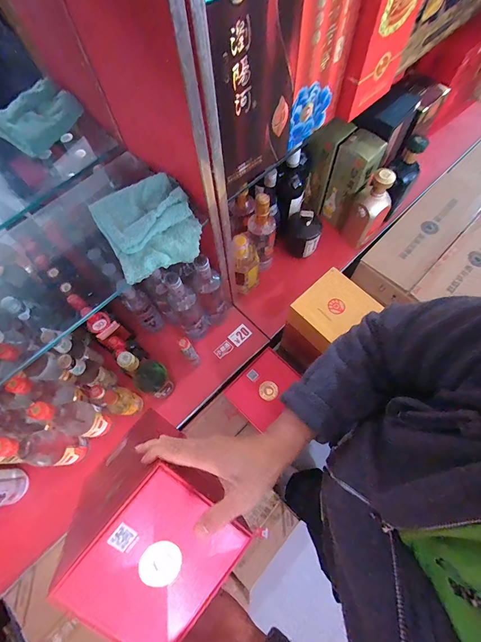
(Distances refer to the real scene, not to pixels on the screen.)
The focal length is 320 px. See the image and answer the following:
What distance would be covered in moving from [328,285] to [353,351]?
356 millimetres

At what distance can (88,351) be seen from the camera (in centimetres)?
81.3

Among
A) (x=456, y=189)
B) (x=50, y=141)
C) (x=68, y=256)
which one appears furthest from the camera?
(x=456, y=189)

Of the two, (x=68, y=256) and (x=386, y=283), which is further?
(x=386, y=283)

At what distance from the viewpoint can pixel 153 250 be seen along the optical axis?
20.68 inches

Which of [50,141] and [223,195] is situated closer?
[223,195]

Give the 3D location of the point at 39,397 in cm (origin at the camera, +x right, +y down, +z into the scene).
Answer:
(-41.2, 15.6, 65.9)

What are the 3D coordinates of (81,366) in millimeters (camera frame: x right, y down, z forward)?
(-346, 98, 700)

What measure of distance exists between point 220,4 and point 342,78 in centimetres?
33.3

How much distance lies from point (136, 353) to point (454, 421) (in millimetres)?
695

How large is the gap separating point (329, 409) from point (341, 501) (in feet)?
0.29

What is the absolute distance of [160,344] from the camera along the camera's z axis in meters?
0.86

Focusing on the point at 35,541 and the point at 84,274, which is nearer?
the point at 84,274

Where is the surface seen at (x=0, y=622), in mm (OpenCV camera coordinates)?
(-573, 720, 770)

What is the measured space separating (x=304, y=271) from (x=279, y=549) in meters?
0.88

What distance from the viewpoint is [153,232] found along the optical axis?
525 millimetres

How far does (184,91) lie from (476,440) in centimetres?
42.8

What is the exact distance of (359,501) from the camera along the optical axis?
305 mm

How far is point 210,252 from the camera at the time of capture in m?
0.65

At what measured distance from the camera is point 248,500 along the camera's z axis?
0.32m

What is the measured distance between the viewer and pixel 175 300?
68.2 centimetres

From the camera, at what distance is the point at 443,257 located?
91.7 cm

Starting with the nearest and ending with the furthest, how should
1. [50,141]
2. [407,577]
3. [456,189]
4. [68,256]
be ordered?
[407,577], [50,141], [68,256], [456,189]
